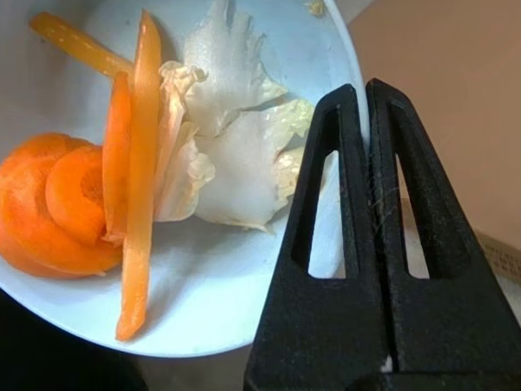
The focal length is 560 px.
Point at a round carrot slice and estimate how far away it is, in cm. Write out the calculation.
Position in the image: (74, 185)
Edge pixels: (72, 150), (76, 239)
Apparent size = √((76 − 72)² + (239 − 150)²) = 89 px
True size ≈ 2.5 cm
Distance from the camera = focal length × true size ÷ apparent size = 560 × 2.5 ÷ 89 = 15.7 cm
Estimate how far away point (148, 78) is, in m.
0.157
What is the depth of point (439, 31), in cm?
92.3
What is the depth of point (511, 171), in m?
0.651
